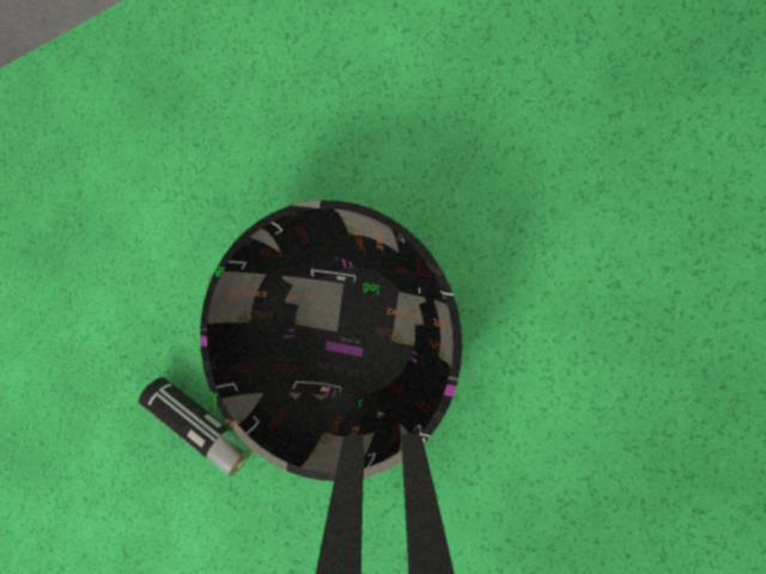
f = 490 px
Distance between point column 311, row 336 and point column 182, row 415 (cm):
8.0
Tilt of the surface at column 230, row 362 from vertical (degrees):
21
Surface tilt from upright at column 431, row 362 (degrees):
37
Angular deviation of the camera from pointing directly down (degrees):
16
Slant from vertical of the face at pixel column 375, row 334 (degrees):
90
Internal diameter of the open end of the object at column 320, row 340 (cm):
11.1
